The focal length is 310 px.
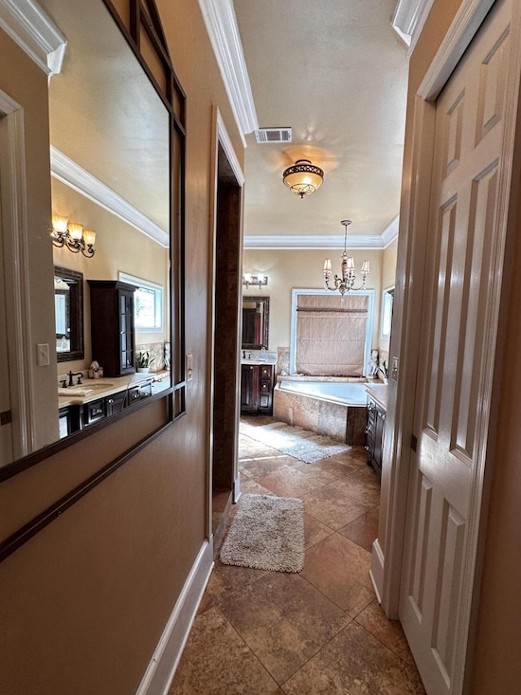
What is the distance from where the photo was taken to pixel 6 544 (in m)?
0.51

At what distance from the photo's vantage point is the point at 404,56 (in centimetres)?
176

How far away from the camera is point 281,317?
5465 millimetres

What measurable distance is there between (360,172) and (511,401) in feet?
9.56

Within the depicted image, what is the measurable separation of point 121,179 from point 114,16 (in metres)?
0.34

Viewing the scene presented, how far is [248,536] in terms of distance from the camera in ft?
6.78

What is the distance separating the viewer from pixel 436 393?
1.20 meters

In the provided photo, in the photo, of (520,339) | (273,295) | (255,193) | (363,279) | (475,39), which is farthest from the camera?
(273,295)

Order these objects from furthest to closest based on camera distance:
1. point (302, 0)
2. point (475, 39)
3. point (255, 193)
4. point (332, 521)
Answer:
point (255, 193)
point (332, 521)
point (302, 0)
point (475, 39)

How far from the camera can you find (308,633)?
1.40m

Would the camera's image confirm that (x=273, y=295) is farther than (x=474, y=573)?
Yes

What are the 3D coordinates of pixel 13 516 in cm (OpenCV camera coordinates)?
(-44, 30, 55)

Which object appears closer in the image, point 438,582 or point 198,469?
point 438,582

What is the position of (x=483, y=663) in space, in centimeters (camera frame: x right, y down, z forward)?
(61, 86, 79)

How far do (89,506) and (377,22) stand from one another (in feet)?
7.77

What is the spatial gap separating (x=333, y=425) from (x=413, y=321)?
288cm

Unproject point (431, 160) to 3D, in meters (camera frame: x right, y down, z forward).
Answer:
(0.74, -0.80, 1.36)

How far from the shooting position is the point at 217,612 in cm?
151

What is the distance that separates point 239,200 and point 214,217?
2.51ft

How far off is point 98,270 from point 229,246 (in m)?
1.66

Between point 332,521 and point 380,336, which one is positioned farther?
point 380,336

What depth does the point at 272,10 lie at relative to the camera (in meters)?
1.56

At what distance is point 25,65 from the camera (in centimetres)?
57
